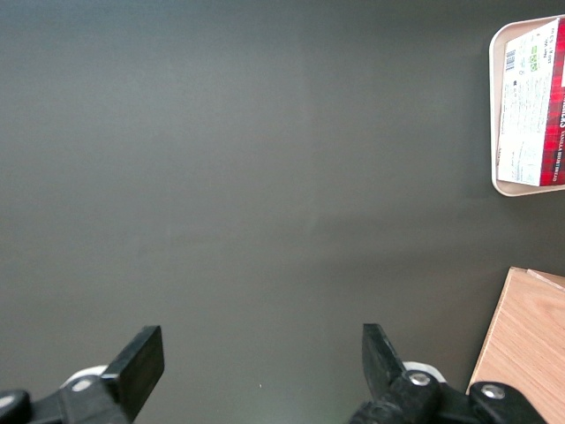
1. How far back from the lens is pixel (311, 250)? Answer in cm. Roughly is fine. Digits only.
58
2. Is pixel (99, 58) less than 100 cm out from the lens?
Yes
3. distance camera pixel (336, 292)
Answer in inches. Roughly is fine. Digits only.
24
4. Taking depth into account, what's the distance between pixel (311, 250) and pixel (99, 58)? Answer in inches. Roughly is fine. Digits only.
18
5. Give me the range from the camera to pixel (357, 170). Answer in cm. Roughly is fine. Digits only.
55
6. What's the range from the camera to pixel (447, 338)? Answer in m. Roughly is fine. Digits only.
0.62
